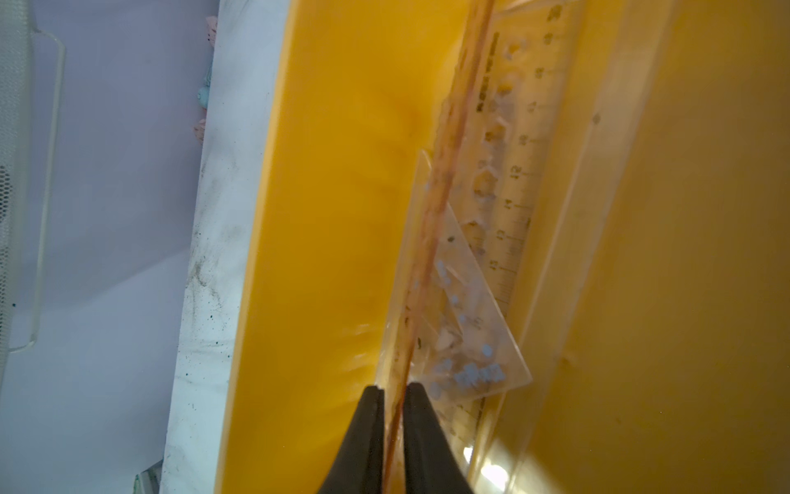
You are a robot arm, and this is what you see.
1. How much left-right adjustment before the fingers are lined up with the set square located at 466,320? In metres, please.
Right: 0.03 metres
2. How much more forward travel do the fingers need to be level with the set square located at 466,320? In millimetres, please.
About 15 millimetres
